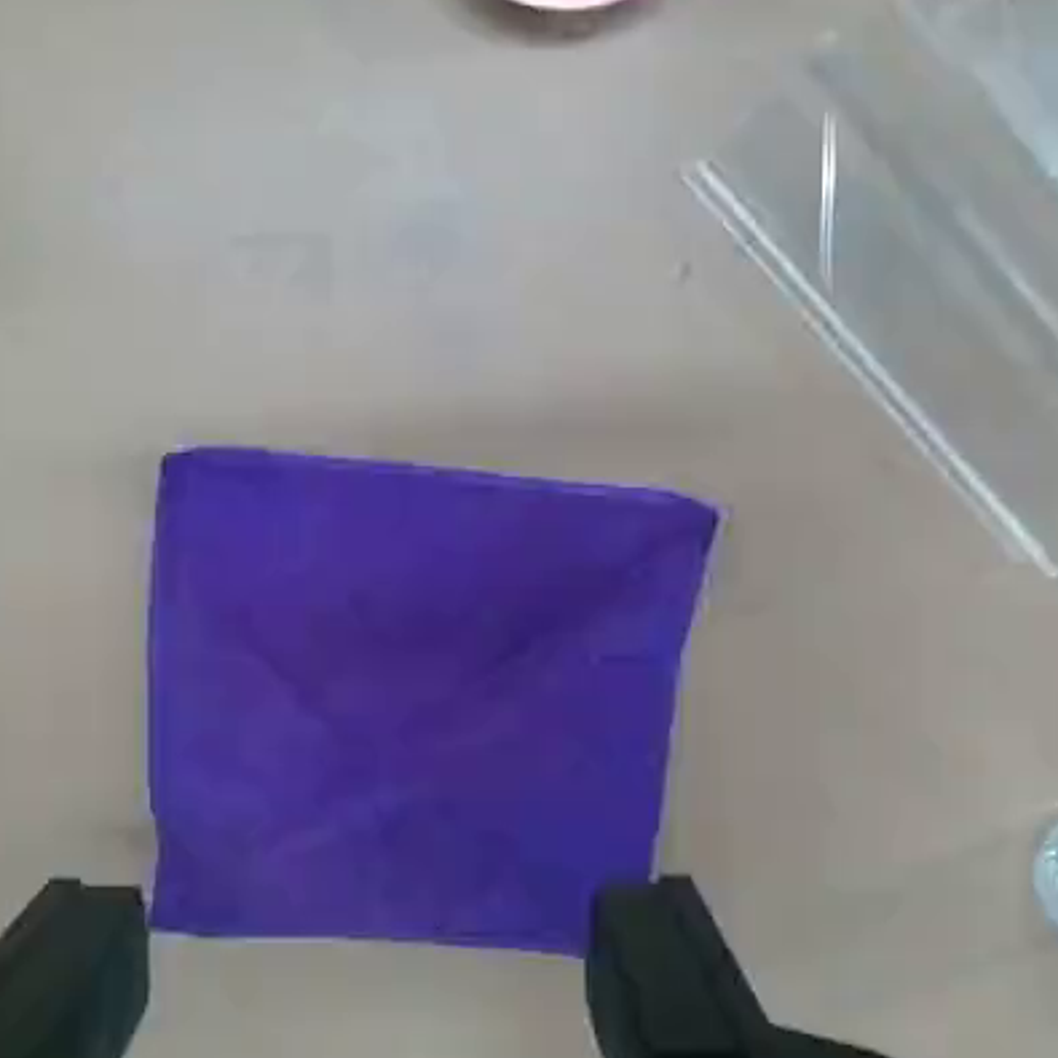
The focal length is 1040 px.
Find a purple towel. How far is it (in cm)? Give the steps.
Location: (413, 668)
Opposite edges: (151, 685), (669, 734)
Span in the image = sqrt((669 - 151)^2 + (734 - 685)^2) = 520 px
Real span: about 28.8 cm
Depth = focal length * real span / span in the image = 1040 * 28.8 / 520 = 57.6 cm
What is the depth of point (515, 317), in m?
0.52
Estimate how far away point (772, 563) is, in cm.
55.9
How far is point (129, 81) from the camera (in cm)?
48.5
